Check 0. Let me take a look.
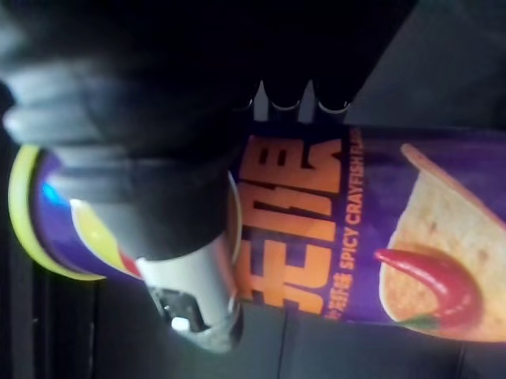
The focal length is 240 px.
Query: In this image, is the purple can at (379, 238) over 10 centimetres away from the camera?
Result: No.
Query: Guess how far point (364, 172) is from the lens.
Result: About 7.9 centimetres.
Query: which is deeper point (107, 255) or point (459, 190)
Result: Point (107, 255).
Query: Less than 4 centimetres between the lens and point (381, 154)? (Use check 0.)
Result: No.
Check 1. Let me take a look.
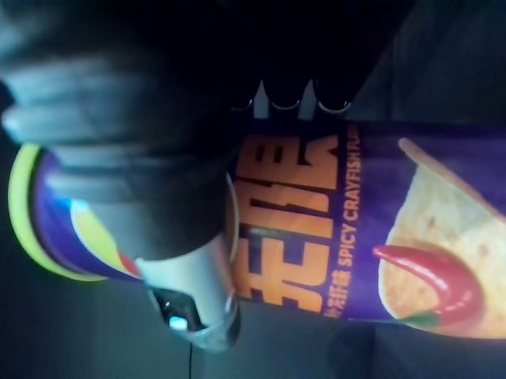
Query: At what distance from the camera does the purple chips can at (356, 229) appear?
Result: About 7.5 centimetres.
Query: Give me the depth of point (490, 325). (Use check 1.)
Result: About 7.0 centimetres.
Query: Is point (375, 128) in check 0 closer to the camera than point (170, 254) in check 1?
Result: No.
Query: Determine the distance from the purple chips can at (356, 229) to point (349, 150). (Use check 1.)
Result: About 2.6 centimetres.
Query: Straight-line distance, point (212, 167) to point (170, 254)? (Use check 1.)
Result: About 2.5 centimetres.
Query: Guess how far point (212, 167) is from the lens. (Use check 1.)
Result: About 5.7 centimetres.
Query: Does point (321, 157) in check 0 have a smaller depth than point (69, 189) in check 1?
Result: No.
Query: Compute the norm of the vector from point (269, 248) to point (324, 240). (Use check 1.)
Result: About 1.8 centimetres.
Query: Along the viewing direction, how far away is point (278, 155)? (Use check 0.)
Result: About 8.7 centimetres.
